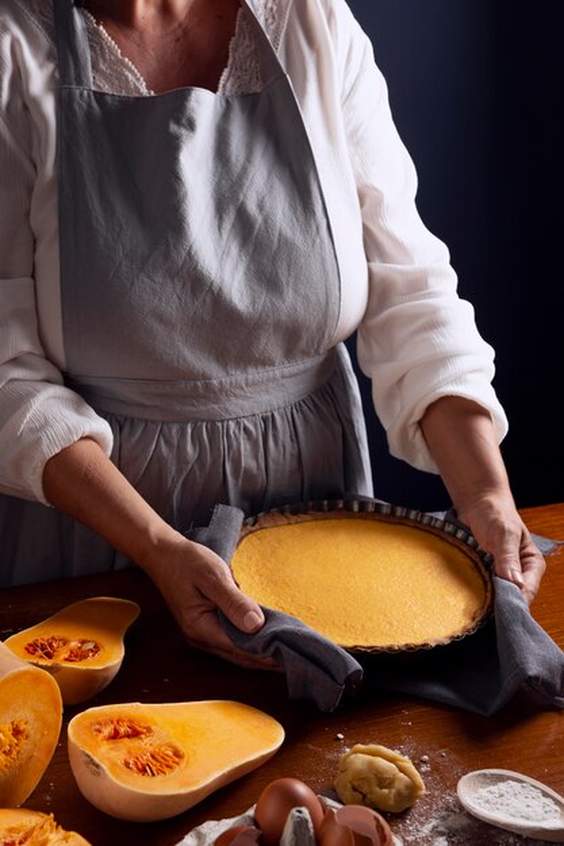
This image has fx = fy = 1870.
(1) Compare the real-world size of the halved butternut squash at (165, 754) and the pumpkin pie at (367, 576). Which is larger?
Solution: the pumpkin pie
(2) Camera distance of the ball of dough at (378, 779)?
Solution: 1.58 m
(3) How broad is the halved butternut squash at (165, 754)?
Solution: 0.10 m
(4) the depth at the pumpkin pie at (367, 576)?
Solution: 1.90 m
